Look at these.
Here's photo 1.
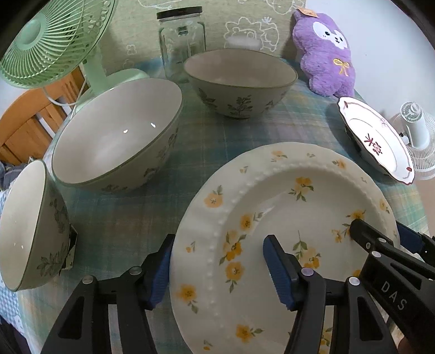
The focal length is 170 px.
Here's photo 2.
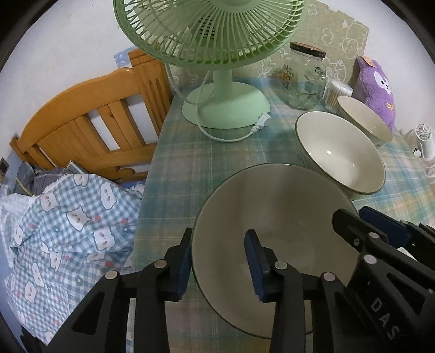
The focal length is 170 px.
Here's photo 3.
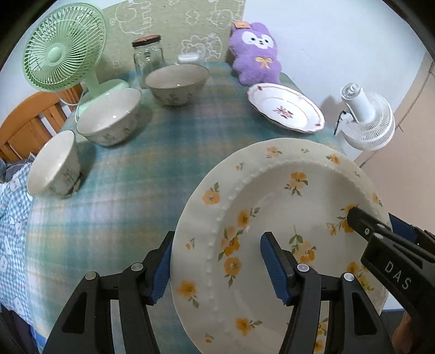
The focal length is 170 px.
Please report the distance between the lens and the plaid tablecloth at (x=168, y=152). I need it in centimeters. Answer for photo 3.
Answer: 25.8
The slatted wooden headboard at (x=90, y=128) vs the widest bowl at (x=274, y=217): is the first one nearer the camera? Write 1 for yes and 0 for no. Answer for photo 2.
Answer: 0
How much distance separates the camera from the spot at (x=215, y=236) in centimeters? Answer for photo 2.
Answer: 11.7
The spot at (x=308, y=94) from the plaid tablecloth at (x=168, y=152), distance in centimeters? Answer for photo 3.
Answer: 65.0
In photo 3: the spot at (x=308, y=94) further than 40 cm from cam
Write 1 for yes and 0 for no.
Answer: 1
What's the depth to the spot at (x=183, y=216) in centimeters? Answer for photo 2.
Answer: 18.4
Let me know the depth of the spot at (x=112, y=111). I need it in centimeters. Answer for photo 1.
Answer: 14.7
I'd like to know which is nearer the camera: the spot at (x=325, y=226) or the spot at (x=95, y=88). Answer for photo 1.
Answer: spot at (x=325, y=226)
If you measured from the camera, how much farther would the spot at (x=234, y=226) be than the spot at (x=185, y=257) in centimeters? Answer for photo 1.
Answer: 2.0
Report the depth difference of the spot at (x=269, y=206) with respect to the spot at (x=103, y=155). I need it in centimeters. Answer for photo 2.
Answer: -37.4
